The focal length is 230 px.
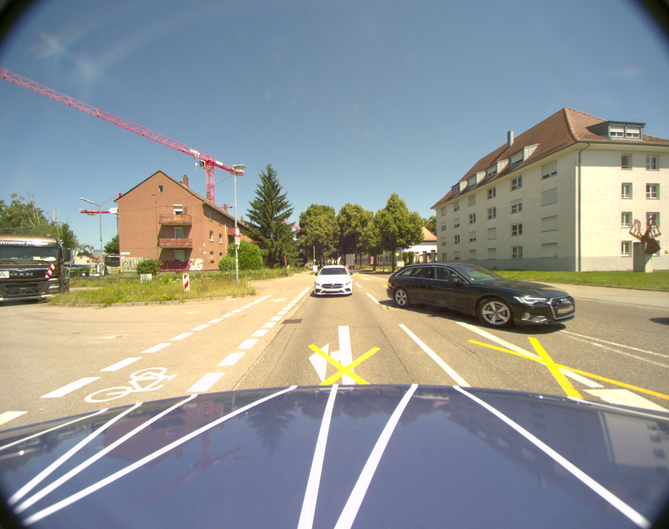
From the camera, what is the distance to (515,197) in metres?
27.7

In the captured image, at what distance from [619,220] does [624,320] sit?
24654 mm

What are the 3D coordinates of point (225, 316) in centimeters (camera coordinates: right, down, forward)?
(-378, 169, 803)

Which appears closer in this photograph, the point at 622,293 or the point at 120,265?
the point at 622,293

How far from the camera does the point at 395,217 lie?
105 ft

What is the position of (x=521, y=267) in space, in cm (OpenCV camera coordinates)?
(2143, 6, 2713)

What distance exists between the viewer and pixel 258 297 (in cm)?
1207

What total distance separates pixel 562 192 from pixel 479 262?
12.9m

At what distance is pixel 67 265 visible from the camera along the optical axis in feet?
48.0

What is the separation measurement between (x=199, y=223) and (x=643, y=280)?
3841 cm

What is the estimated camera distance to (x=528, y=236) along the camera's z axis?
86.0 feet

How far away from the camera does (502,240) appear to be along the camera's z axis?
29.7 metres

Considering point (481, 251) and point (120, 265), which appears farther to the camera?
point (481, 251)

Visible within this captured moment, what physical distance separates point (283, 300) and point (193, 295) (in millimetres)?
4178

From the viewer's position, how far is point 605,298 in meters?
9.77

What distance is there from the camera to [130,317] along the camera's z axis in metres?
8.49

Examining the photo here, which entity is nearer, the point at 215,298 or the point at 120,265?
the point at 215,298

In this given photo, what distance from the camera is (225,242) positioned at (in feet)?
120

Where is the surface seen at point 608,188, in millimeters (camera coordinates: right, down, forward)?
(25055, -7184, 21542)

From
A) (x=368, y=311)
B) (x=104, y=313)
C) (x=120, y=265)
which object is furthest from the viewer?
(x=120, y=265)

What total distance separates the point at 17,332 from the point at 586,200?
3598cm

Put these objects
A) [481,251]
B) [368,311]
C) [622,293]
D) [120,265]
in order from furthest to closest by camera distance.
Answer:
1. [481,251]
2. [120,265]
3. [622,293]
4. [368,311]

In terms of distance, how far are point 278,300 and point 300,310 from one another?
9.81ft
